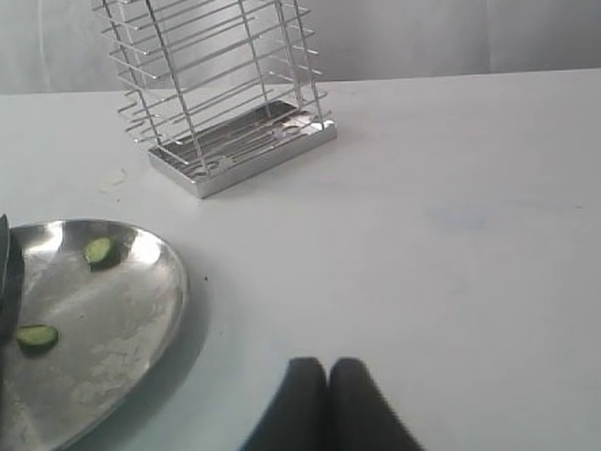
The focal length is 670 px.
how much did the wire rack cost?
can't tell from the photo
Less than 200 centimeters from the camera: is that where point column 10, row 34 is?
Yes.
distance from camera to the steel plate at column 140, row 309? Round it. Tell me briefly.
Close to 43 centimeters.
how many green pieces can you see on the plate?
there are two green pieces on it.
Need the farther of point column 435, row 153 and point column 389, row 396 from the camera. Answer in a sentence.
Point column 435, row 153 is further away.
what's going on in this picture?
a metal wire rack and a round metal plate with some green pieces on it sit on a pale surface, with dark gripper tips at the bottom edge.
